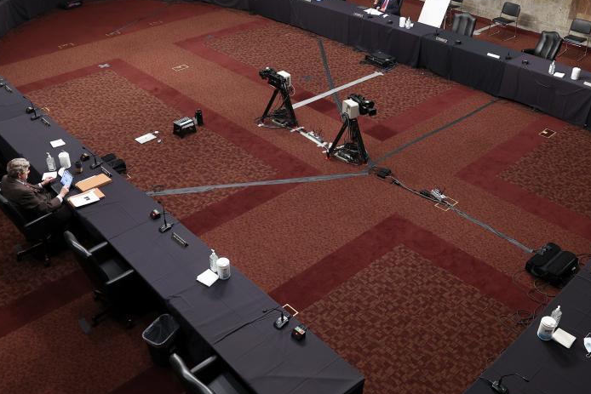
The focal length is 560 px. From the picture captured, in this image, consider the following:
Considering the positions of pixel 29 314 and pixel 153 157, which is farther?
pixel 153 157

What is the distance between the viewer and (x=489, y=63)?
1065cm

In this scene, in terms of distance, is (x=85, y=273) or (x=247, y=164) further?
(x=247, y=164)

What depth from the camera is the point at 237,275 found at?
574 cm

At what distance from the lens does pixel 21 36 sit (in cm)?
1379

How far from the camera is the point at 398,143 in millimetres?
9454

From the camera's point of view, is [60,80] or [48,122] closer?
[48,122]

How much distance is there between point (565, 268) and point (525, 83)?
15.8ft

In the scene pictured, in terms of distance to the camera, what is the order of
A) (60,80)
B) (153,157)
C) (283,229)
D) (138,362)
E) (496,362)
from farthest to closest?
(60,80), (153,157), (283,229), (138,362), (496,362)

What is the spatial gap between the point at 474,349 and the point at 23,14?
1372cm

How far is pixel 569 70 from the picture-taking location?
10023 mm

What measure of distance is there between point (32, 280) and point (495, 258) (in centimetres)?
569

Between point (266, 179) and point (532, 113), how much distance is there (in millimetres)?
5355

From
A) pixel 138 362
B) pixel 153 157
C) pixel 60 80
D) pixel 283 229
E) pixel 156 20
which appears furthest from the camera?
pixel 156 20

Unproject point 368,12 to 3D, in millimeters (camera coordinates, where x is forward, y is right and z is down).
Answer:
(12599, 1662, -4220)

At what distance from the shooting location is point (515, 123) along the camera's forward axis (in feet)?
32.8

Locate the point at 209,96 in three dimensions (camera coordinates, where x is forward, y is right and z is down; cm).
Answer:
(1091, -168, -196)

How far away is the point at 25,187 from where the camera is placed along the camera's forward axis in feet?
21.1

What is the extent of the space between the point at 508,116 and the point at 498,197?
2.76 metres

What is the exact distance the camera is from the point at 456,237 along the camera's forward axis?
7445mm

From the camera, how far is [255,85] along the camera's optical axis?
11344mm

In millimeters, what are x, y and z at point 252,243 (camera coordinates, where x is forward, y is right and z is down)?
(7379, -556, 605)

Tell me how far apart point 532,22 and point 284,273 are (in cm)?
1093
